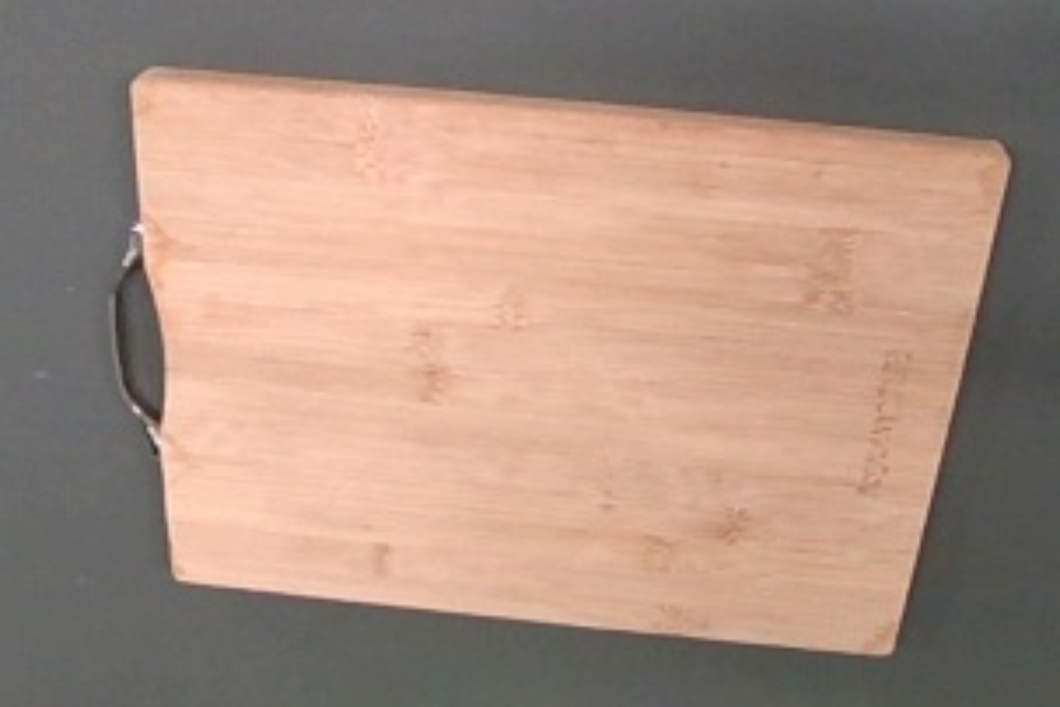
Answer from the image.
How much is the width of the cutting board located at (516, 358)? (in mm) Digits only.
325
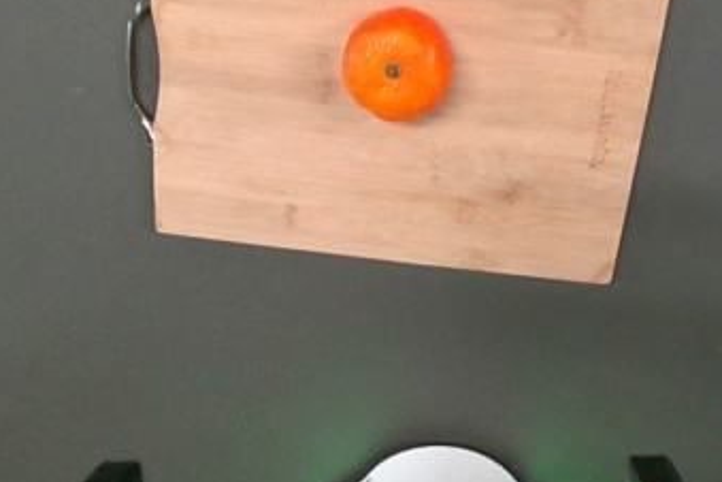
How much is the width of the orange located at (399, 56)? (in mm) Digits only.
67
